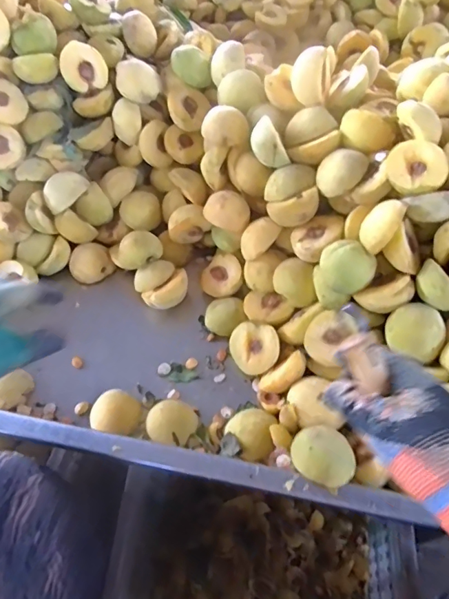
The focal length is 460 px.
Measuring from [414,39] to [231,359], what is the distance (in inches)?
24.42

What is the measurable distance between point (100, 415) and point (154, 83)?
1.434ft

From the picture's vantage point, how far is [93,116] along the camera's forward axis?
64.6cm

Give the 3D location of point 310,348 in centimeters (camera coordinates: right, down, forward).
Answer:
(9.7, 5.5, 51.8)

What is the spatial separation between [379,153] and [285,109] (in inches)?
5.59

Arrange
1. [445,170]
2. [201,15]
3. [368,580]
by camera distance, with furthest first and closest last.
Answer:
[201,15]
[368,580]
[445,170]

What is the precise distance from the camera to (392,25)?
2.637ft

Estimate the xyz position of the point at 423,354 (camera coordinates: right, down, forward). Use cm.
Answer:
(20.4, 5.7, 47.5)

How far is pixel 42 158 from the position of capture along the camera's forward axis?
64.4cm

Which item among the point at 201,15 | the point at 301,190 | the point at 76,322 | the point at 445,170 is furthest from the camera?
the point at 201,15

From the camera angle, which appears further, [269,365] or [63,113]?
[63,113]

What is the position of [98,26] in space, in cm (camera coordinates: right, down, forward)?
(-17.9, -39.0, 66.1)

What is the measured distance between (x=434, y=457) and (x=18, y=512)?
330 millimetres

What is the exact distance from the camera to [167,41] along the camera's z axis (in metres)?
0.68

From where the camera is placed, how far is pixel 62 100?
25.49 inches

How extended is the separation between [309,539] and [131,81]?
70.3 centimetres

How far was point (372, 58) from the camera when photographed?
60.7cm

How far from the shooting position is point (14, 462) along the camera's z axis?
1.390ft

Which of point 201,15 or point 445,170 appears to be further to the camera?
point 201,15

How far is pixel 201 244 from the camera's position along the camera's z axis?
65.8cm

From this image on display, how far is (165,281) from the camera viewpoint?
0.60 metres

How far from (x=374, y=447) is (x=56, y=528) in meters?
0.29

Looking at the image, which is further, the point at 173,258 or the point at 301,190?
the point at 173,258
